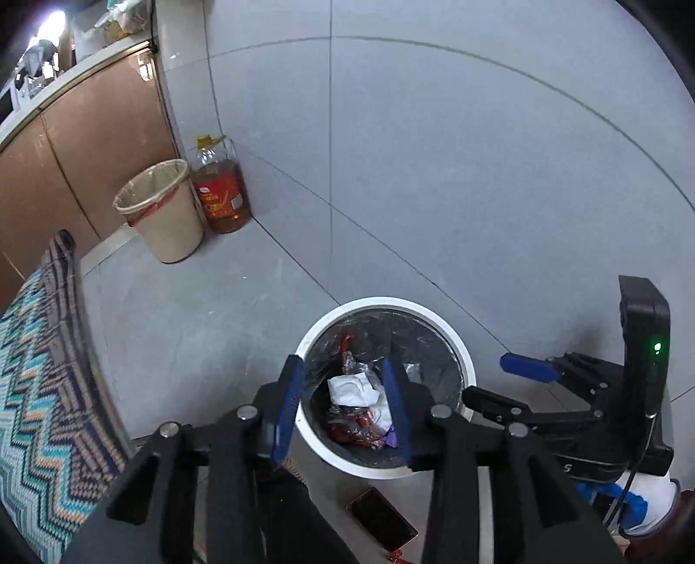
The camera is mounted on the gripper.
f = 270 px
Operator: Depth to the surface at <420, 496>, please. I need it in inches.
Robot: 16.8
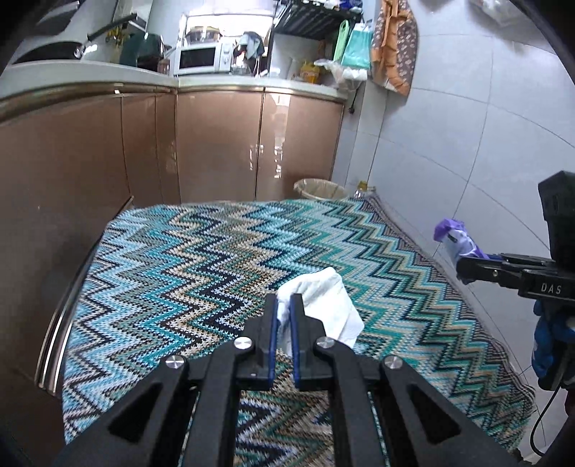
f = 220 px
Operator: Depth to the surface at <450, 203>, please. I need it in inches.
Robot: 24.8
